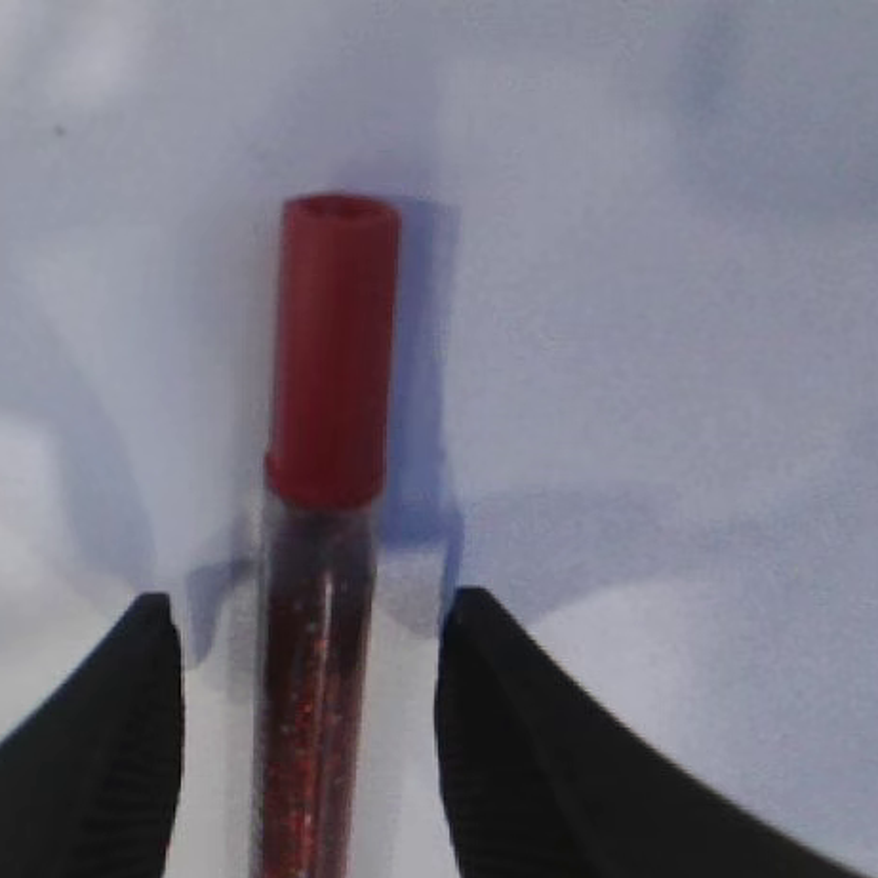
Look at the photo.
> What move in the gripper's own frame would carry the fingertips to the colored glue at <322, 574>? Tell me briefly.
0.1in to the right, 0.4in up and 0.3in back in the hand's frame.
